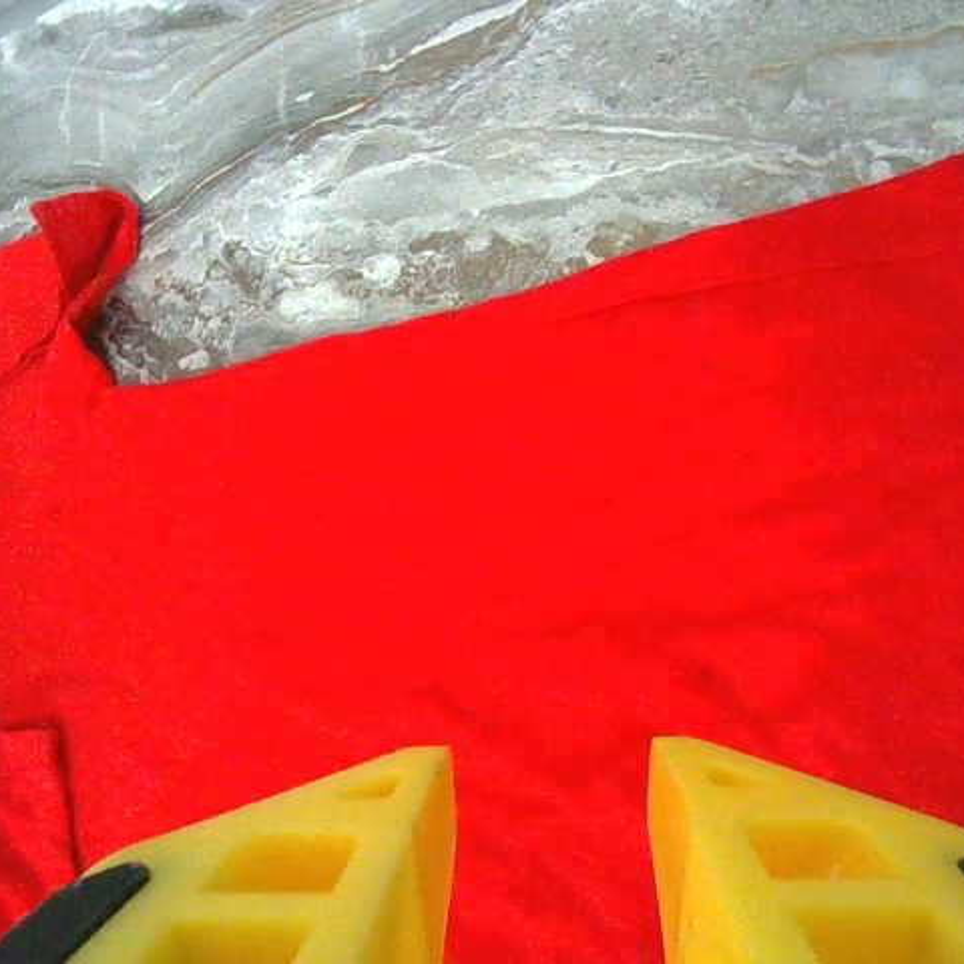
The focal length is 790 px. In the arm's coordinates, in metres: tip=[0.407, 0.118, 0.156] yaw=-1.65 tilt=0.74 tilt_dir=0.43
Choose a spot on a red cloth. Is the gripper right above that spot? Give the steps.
Red cloth: at (806, 487)
Where the gripper would land: (750, 691)
Offset right in the image ~ 0.020 m
Offset up in the image ~ 0.056 m
Image right, in the arm's axes = (cos(yaw), sin(yaw)) = (cos(-1.65), sin(-1.65)) = (-0.079, -0.997)
Image up, in the arm's axes = (-sin(yaw), cos(yaw)) = (0.997, -0.079)
Move = offset right * image right + offset up * image up = 0.020 * (-0.079, -0.997) + 0.056 * (0.997, -0.079) = (0.054, -0.024) m
New position = tip + move = (0.407, 0.118) + (0.054, -0.024) = (0.461, 0.094) m
Length of the move = sqrt(0.054**2 + (-0.024)**2) = 0.059 m
Lined up (within 0.02 m)? 0.059 >= 0.02, so no
